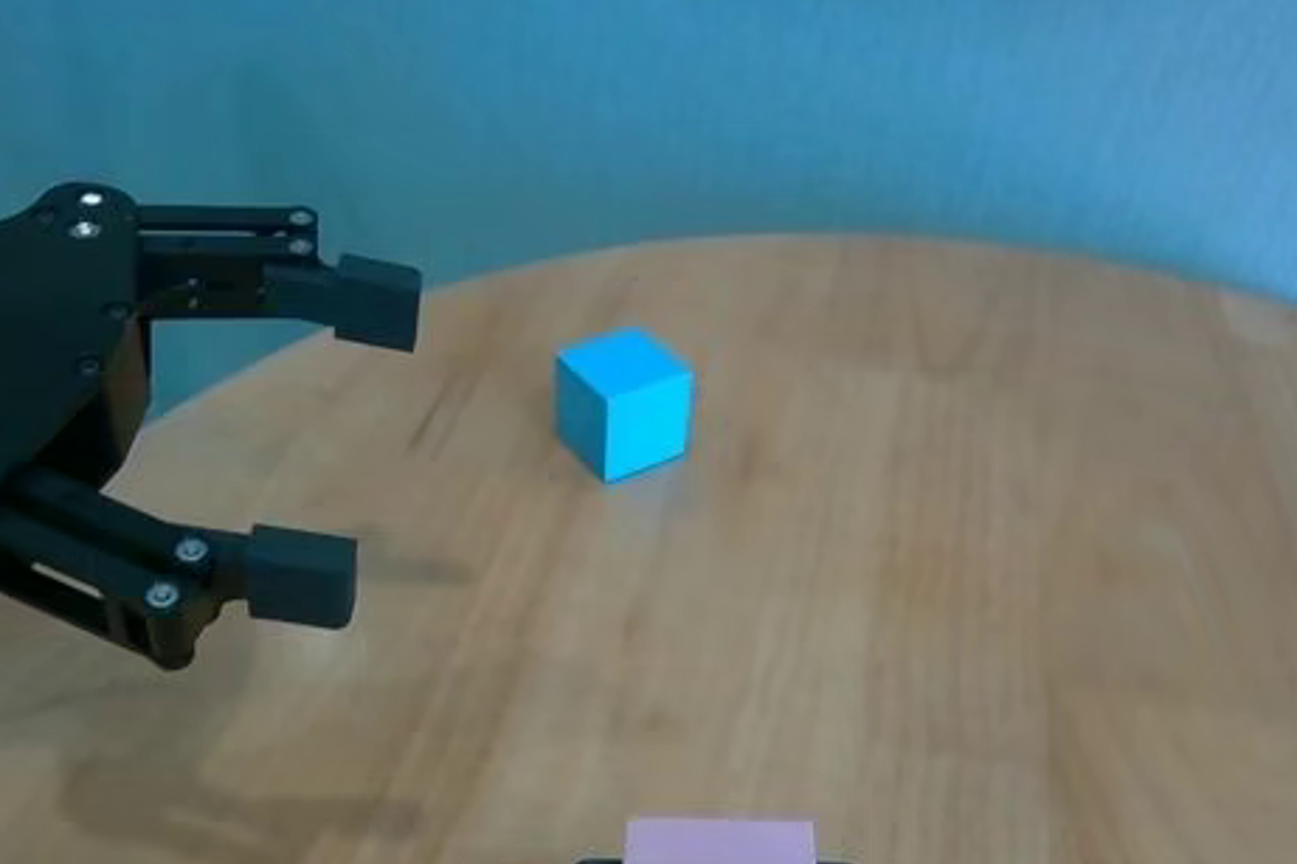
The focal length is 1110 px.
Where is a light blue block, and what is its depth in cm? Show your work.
Location: (623, 384)
Edges: (624, 330), (624, 477)
Size in the image = 477 - 330 = 147 px
True size ≈ 4.5 cm
Depth = focal length * true size / size in the image = 1110 * 4.5 / 147 = 34.0 cm
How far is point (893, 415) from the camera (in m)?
0.373
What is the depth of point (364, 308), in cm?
24.3
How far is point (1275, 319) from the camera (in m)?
0.434
